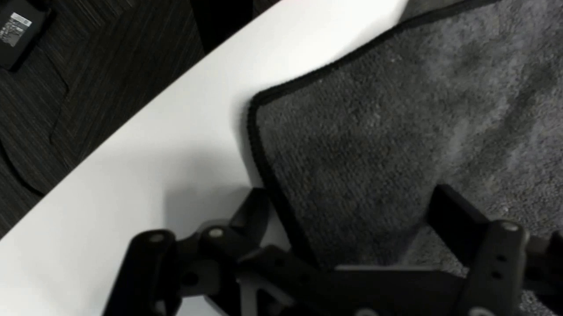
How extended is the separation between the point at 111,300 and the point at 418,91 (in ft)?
0.50

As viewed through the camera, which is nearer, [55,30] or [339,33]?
[339,33]

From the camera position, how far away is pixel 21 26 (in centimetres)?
79.6

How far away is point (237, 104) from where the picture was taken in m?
0.16

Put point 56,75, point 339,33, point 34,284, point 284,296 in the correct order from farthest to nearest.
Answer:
point 56,75 > point 339,33 > point 34,284 > point 284,296

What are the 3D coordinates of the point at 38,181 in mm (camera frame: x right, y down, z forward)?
(-616, 55, 809)

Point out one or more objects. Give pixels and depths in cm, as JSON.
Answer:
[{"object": "towel", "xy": [374, 131], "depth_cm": 15.4}]

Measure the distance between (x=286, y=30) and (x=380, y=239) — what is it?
0.11 m

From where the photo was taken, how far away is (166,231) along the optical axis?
0.11 meters

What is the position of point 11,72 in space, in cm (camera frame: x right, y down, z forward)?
(-69.0, -22.1, 81.9)

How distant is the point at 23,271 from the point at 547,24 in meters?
0.29

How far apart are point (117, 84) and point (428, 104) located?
2.868 feet

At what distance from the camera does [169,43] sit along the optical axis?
0.88 meters

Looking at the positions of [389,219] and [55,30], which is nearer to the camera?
[389,219]

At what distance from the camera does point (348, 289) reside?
0.253ft

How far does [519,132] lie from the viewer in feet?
0.54

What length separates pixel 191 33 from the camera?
0.89 m

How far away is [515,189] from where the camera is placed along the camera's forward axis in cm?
16.1
